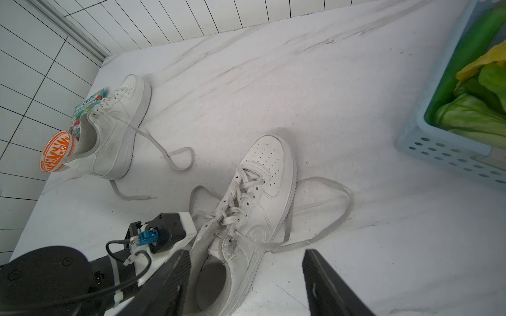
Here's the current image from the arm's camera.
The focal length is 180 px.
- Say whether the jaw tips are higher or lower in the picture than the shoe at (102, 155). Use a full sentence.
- In the picture, the jaw tips appear lower than the shoe at (102, 155).
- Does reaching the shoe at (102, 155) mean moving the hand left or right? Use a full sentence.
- For alignment with the shoe at (102, 155), the direction of travel is left.
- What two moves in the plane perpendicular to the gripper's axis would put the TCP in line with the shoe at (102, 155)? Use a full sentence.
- Aligning the claw with the shoe at (102, 155) in the gripper's frame takes 323mm to the left and 83mm down.
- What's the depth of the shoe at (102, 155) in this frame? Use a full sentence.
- The distance between the camera and the shoe at (102, 155) comes out to 396mm.
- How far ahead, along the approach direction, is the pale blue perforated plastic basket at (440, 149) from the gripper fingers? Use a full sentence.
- Moving straight along its axis, the tool tip reaches the level of the pale blue perforated plastic basket at (440, 149) after 143mm.
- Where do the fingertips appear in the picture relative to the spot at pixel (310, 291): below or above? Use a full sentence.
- In the picture, the fingertips are above the spot at pixel (310, 291).
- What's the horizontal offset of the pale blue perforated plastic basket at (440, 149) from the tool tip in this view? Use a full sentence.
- The lateral shift required before the jaws line up with the pale blue perforated plastic basket at (440, 149) is 244mm to the right.
